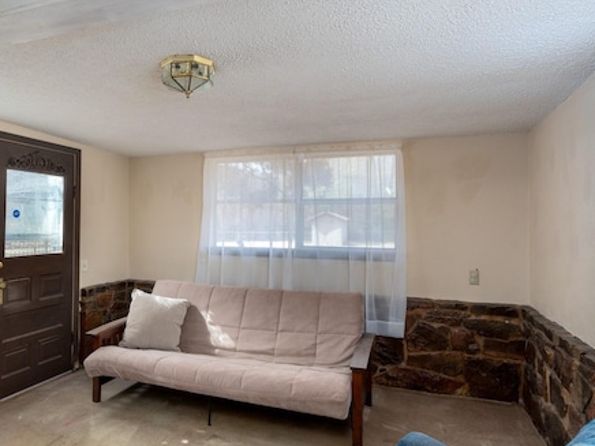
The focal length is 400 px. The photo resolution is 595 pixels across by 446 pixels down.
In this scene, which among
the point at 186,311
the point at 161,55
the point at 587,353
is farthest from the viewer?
the point at 186,311

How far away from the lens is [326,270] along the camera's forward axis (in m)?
3.71

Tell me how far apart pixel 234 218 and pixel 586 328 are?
274 centimetres

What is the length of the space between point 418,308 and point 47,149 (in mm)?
3522

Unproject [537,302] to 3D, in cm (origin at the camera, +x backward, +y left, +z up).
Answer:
(-325, -178, -61)

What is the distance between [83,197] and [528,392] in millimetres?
4089

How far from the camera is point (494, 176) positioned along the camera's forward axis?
140 inches

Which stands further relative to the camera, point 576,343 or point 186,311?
point 186,311

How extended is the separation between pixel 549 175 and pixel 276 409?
257cm

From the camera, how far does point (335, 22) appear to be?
5.39 ft

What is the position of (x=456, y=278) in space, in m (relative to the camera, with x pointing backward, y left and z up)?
(-3.59, -1.34, -0.49)

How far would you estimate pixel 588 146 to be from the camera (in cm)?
238

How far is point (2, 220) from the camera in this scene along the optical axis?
2784mm

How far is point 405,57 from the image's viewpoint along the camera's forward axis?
79.2 inches

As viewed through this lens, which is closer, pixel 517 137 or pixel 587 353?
pixel 587 353

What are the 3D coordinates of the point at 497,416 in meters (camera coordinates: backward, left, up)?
(-3.08, -1.45, -1.44)

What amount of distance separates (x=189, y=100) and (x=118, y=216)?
86.2 inches

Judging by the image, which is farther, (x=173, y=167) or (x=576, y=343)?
(x=173, y=167)

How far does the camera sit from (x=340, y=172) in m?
3.70

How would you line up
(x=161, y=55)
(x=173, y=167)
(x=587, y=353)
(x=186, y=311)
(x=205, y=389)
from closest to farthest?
(x=161, y=55), (x=587, y=353), (x=205, y=389), (x=186, y=311), (x=173, y=167)

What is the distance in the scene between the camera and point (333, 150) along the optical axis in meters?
3.72

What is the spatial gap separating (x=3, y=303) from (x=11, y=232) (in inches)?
22.2

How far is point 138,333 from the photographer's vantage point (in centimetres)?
304
